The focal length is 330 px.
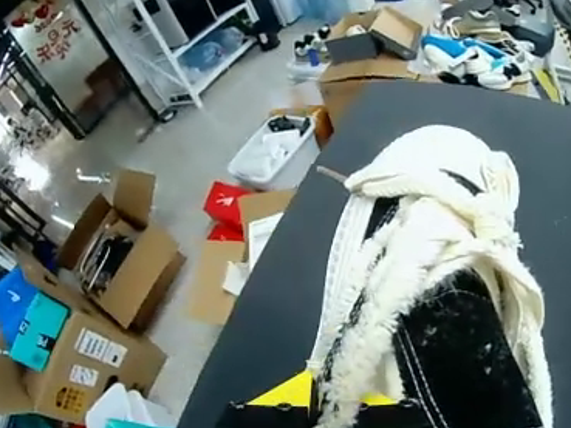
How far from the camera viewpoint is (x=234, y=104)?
260.2 cm

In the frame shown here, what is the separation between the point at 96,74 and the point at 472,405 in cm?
372.8

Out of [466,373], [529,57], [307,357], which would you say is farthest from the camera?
[529,57]

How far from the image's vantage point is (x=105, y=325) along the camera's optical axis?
1.138 meters

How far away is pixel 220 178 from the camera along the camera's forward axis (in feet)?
6.710

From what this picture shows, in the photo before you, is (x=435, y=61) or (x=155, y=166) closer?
(x=435, y=61)

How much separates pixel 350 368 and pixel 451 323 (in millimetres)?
45

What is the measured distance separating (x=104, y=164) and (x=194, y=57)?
4.544 ft

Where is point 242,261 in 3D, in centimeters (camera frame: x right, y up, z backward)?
(-14.1, -15.2, -104.2)

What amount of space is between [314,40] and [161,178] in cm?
144.9

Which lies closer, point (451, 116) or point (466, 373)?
point (466, 373)

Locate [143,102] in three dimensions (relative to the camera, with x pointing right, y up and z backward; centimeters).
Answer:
(-145.8, 115.7, -298.3)

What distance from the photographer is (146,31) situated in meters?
2.373

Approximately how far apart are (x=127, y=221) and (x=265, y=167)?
901mm

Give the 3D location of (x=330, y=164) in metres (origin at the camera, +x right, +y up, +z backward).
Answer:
(0.082, 0.093, -0.603)

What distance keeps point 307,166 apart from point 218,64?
199.3cm

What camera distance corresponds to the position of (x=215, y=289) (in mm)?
1019

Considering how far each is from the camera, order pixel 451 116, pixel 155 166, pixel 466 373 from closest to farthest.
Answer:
1. pixel 466 373
2. pixel 451 116
3. pixel 155 166

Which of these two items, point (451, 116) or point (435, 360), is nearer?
point (435, 360)

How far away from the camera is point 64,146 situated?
3.587 m

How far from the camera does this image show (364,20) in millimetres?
1323

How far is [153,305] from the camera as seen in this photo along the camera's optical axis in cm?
159.8

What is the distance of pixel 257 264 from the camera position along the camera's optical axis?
52.5cm
